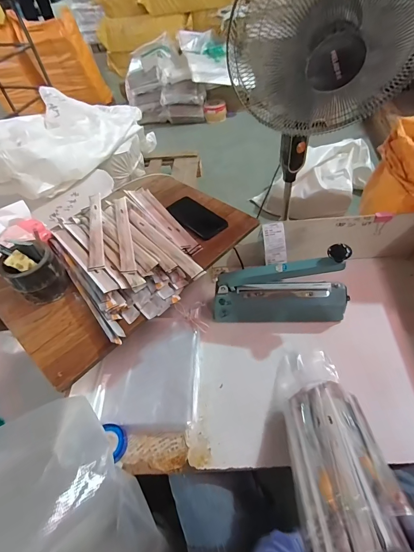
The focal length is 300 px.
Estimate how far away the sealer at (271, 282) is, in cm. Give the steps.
Opposite edges: (215, 287), (346, 287)
True span across the line of sight ≈ 29.3 cm
Apparent span = 346 − 215 = 131 px
Distance from the camera = focal length × true span ÷ apparent span = 300 × 29.3 ÷ 131 = 67.1 cm
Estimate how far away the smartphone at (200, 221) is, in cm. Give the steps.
Opposite edges: (173, 203), (219, 233)
True span across the line of sight ≈ 13.7 cm
Apparent span = √((219 − 173)² + (233 − 203)²) = 55 px
Distance from the camera = focal length × true span ÷ apparent span = 300 × 13.7 ÷ 55 = 74.7 cm
